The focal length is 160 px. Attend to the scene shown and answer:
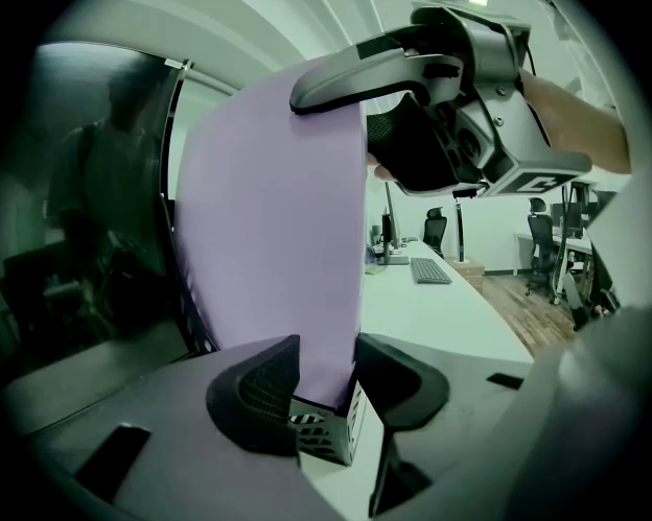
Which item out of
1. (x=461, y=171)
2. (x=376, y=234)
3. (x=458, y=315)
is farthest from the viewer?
(x=376, y=234)

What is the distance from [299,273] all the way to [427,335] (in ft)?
1.05

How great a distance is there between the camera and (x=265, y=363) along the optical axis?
0.07 meters

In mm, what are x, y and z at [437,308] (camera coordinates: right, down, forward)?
(300, 131, 365)

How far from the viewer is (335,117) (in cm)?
9.5

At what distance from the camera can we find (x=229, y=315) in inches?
5.03

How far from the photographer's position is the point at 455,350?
8.49 inches

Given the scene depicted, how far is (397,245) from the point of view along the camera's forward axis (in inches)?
27.20

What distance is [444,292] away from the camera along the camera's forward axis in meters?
0.44

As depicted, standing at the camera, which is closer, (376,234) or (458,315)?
(458,315)

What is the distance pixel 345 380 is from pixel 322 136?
18.2cm

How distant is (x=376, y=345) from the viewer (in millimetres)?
87

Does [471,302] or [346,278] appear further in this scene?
[471,302]

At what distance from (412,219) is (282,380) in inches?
108.09

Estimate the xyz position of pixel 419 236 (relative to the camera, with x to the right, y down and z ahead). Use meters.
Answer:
(1.499, -0.383, 2.292)

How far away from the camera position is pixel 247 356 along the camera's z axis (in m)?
0.07

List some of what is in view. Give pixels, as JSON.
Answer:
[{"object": "mesh file holder", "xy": [324, 433]}]

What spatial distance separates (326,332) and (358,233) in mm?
71
